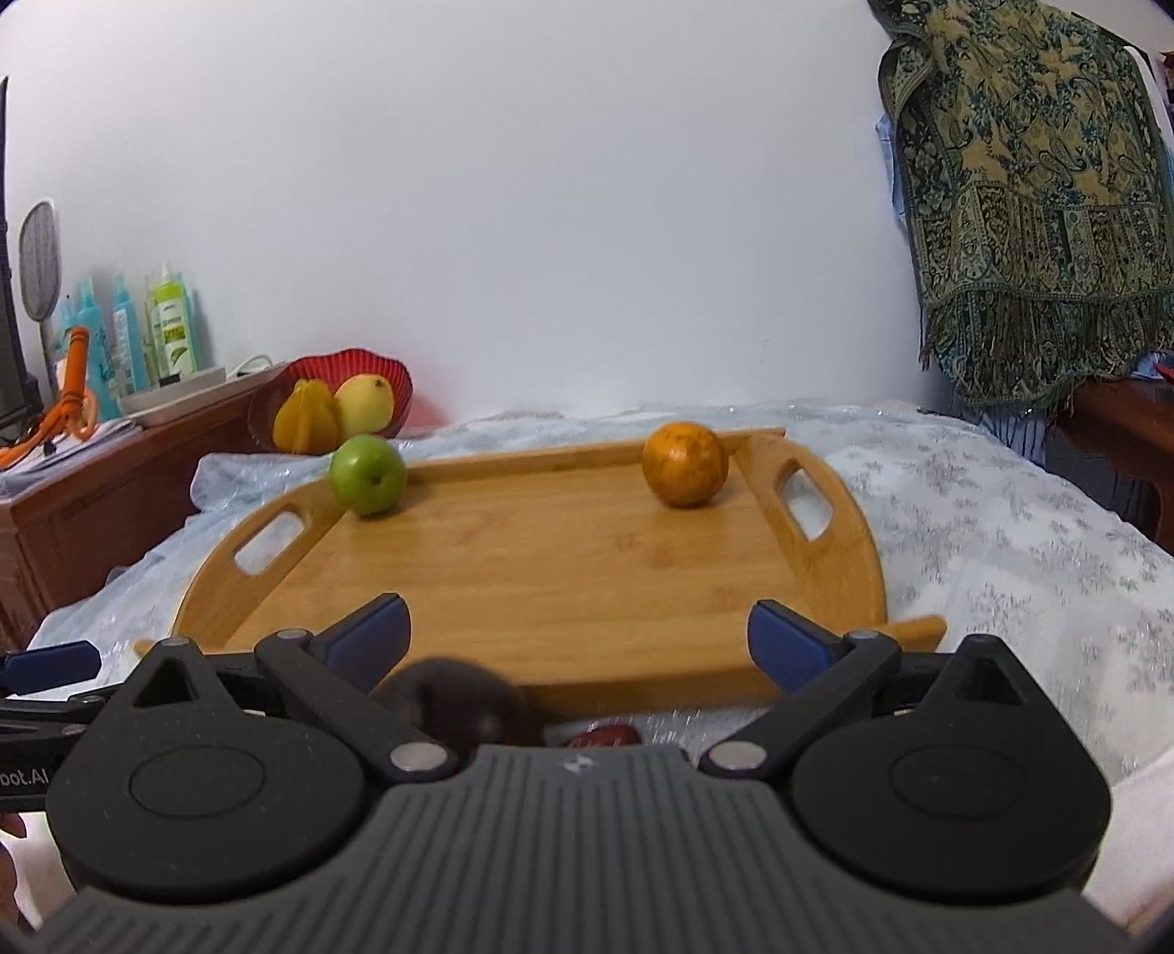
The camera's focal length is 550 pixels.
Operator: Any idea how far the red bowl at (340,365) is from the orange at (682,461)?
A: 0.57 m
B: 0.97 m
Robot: A
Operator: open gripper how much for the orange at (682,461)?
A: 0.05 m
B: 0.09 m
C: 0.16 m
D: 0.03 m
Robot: A
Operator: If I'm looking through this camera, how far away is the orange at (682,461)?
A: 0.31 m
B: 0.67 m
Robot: A
